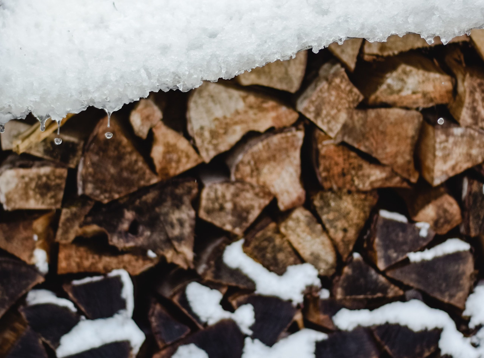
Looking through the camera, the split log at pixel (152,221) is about 26.3 inches away.
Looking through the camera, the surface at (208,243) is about 27.7 inches away.
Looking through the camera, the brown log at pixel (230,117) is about 25.1 inches away.
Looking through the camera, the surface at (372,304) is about 29.9 inches away.
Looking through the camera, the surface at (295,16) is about 22.2 inches away.
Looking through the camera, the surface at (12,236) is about 25.5 inches away.
